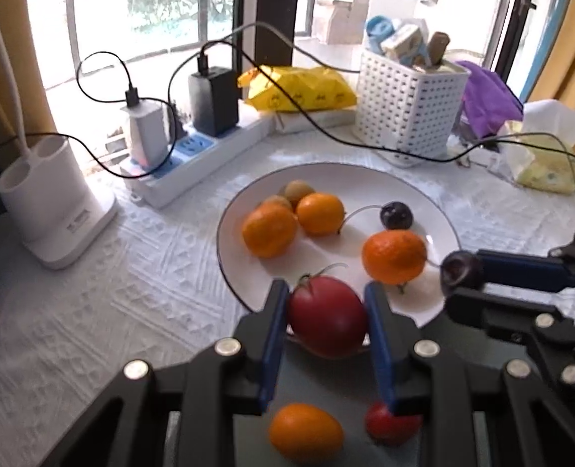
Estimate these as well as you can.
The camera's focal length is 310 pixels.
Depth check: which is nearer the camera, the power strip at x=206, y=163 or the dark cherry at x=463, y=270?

The dark cherry

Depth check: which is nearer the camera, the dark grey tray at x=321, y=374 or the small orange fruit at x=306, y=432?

The small orange fruit

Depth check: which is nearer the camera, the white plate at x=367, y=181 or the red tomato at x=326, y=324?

The red tomato

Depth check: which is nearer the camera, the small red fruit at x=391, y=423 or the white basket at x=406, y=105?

The small red fruit

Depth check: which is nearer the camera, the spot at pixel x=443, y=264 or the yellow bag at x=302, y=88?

The spot at pixel x=443, y=264

